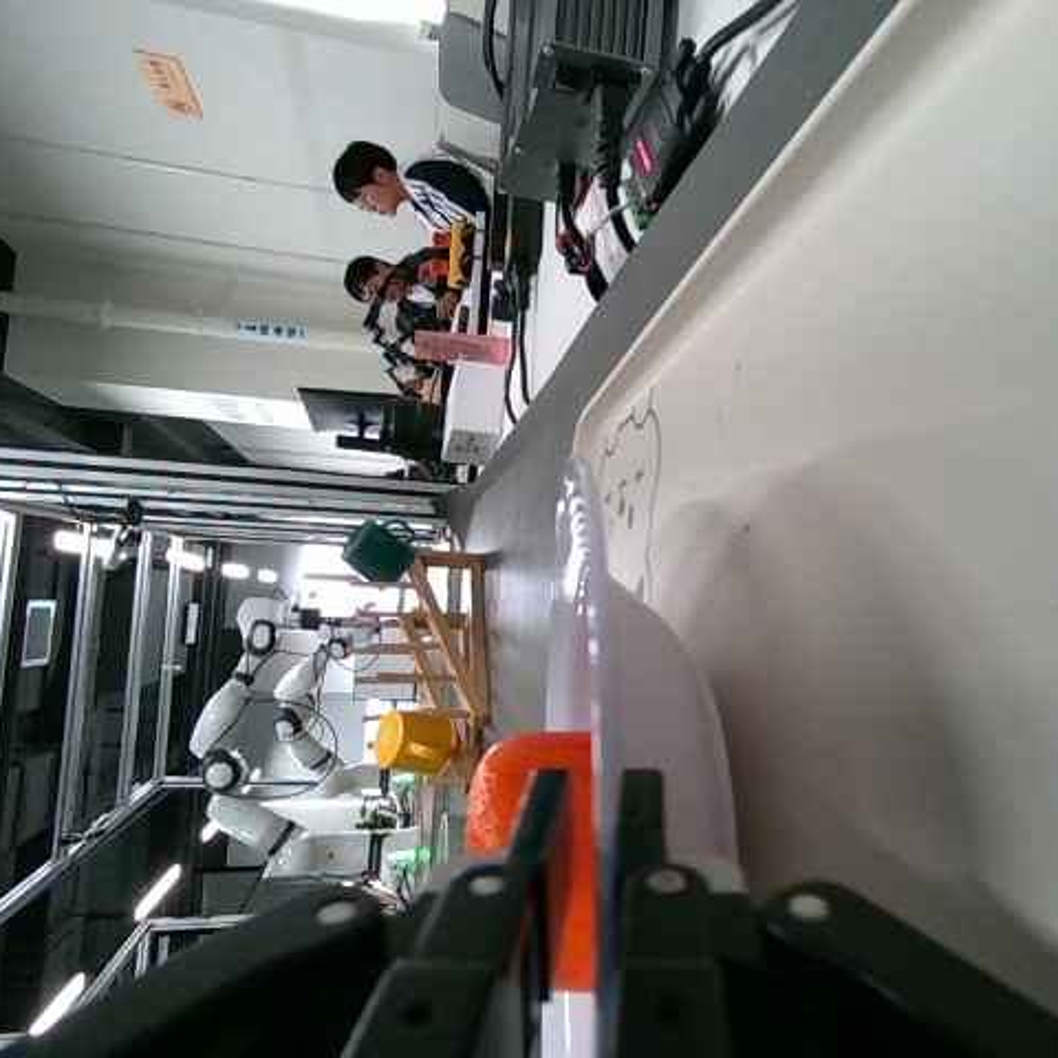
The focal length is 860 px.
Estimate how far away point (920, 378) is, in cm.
15.8
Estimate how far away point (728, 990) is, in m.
0.108
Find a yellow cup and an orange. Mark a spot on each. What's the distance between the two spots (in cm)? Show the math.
Yellow cup: pixel (413, 739), depth ≈ 94.1 cm
Orange: pixel (501, 776), depth ≈ 21.3 cm
Gap across the image ≈ 26.9 cm
Depth gap = 94.1 − 21.3 = 72.8 cm
Straight-line distance = √(gap across the image² + depth gap²) = √(26.9² + 72.8²) = 77.6 cm
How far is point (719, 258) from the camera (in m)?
0.245
